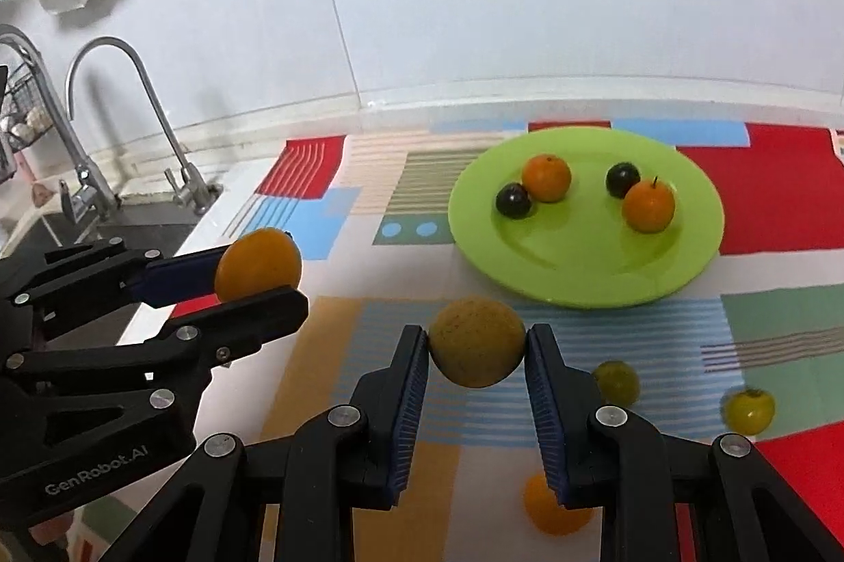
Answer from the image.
<question>How much is the width of the dull yellow round fruit at <475, 334> (centimeters)?</question>
<answer>approx. 2.5 cm</answer>
<question>For the green plate at <574, 254> and the dull yellow round fruit at <475, 334>, whose distance to the camera is larger?</question>
<answer>the green plate</answer>
